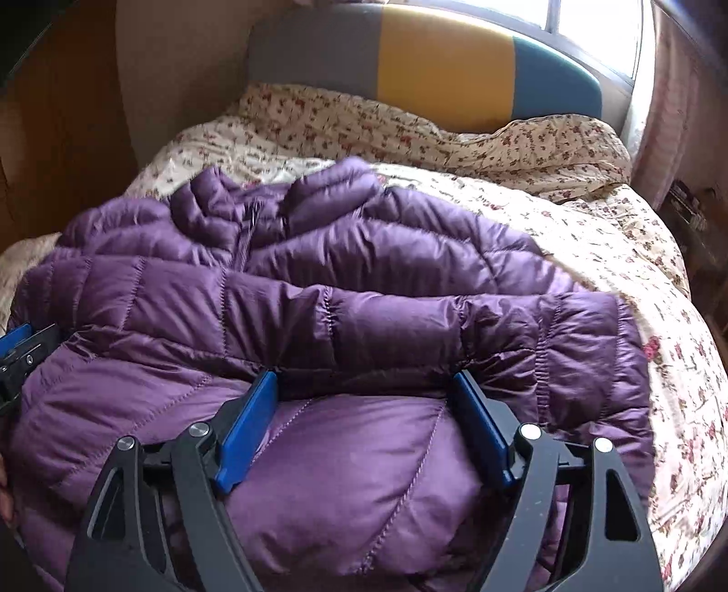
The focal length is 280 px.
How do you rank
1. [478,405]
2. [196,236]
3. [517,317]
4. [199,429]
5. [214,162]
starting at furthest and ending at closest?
1. [214,162]
2. [196,236]
3. [517,317]
4. [478,405]
5. [199,429]

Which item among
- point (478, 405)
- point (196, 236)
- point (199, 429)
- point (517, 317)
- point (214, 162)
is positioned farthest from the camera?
point (214, 162)

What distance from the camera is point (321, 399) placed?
0.376ft

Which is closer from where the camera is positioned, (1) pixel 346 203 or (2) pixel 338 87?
(1) pixel 346 203

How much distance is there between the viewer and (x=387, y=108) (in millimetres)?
550

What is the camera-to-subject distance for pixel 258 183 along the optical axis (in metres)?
0.368

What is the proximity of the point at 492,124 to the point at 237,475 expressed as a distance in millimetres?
845

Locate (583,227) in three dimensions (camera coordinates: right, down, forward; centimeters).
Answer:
(39.9, -14.3, 37.7)

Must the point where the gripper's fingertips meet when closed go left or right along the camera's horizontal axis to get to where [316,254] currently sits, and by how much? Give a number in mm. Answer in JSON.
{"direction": "left", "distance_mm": 28}

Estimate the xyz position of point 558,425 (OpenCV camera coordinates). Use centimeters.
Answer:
(9.2, 5.6, 9.9)

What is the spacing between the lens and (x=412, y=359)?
114 millimetres

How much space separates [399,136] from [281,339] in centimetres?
64.7

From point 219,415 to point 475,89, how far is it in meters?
0.834

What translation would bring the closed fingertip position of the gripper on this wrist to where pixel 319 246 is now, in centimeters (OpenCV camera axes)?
(-2.7, -7.1, 3.1)

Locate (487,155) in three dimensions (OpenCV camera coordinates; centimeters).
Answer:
(31.2, -37.8, 58.1)

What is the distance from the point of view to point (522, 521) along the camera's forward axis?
0.037 meters

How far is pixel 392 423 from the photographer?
0.096 metres

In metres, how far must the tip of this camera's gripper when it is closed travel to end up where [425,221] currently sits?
0.111

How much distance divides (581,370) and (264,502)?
144mm

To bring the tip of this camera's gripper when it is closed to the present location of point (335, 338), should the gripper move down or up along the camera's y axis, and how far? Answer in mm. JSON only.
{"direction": "up", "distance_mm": 23}

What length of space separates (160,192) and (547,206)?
66.1 cm

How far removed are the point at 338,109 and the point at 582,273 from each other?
65.6 cm

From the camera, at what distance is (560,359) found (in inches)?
4.39

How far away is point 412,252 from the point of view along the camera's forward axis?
0.157m

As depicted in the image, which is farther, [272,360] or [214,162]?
[214,162]

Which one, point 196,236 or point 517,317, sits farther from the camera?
point 196,236

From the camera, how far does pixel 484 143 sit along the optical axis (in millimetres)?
552
